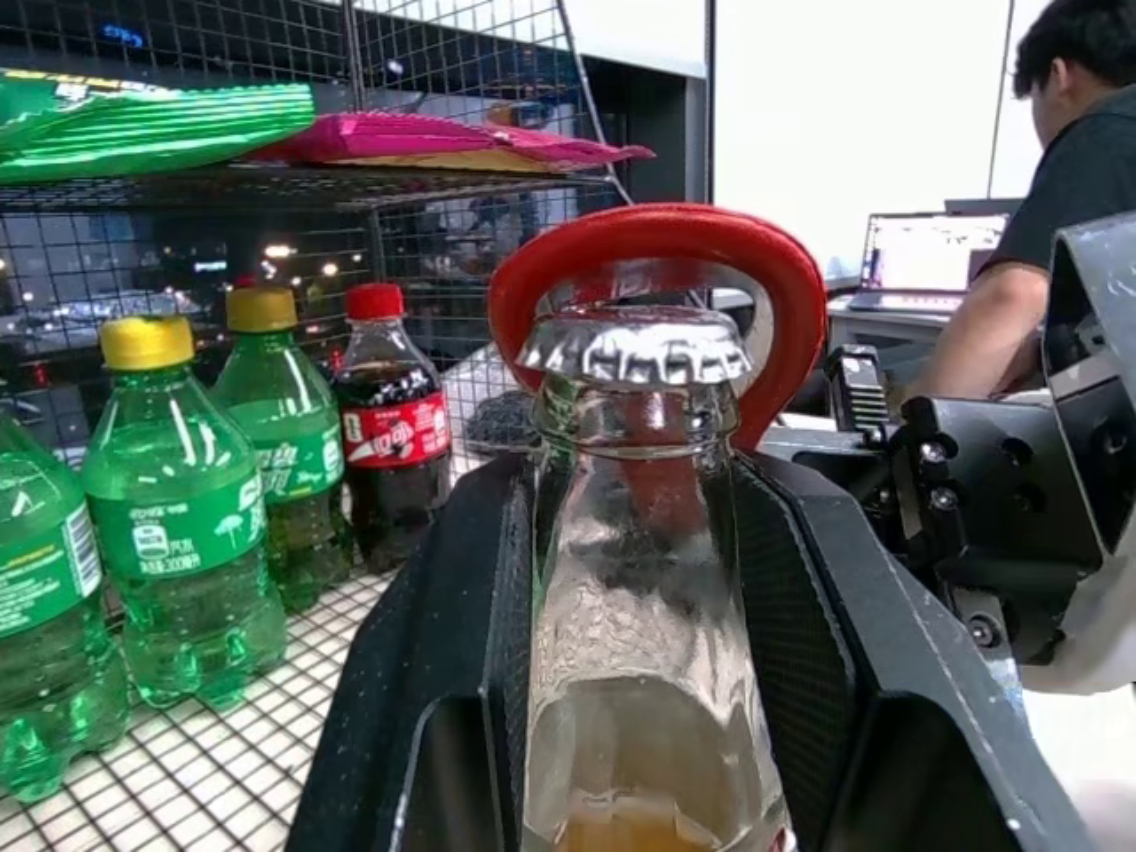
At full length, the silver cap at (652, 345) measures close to 2.7 cm.
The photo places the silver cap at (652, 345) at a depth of 8.2 cm.
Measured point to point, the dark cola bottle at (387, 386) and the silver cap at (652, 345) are 30.9 cm apart.
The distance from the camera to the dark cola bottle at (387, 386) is 37.1 cm.
